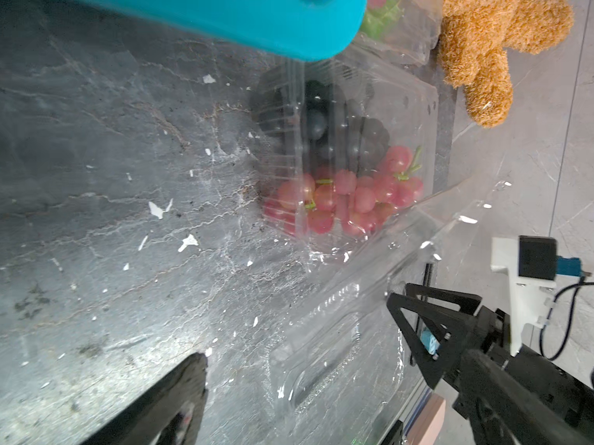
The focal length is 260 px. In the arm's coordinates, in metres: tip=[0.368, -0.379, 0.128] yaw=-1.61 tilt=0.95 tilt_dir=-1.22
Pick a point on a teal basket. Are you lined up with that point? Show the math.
Teal basket: pixel (303, 30)
Spot straight below the gripper: (196, 294)
Gap right in the picture ≈ -0.014 m, ignoring height (the point only appears right of the landing spot because of the viewpoint)
Gap up in the picture ≈ 0.102 m
Picture right, in the arm's axes = (cos(yaw), sin(yaw)) = (cos(-1.61), sin(-1.61)) = (-0.039, -0.999)
Picture up, in the arm's axes = (-sin(yaw), cos(yaw)) = (0.999, -0.039)
Move = gap right * picture right + gap up * picture up = -0.014 * (-0.039, -0.999) + 0.102 * (0.999, -0.039) = (0.102, 0.010) m
Goal = tip + move = (0.368, -0.379) + (0.102, 0.010) = (0.470, -0.369) m
Length of the move = sqrt(0.102^2 + 0.010^2) = 0.102 m
Lined up (within 0.02 m)? 0.102 >= 0.02, so no
